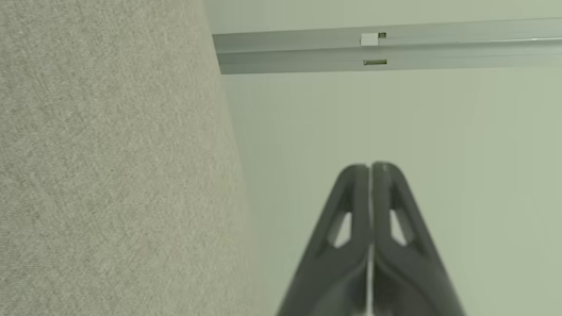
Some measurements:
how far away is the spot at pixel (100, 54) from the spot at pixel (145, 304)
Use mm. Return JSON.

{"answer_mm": 137}

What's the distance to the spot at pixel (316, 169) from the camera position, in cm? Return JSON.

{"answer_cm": 87.9}

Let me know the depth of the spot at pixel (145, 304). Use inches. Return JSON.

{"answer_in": 11.8}

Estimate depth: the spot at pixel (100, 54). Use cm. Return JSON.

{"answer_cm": 26.5}

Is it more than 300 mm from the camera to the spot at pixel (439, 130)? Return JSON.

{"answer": true}

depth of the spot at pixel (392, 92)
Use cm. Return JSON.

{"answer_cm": 77.9}

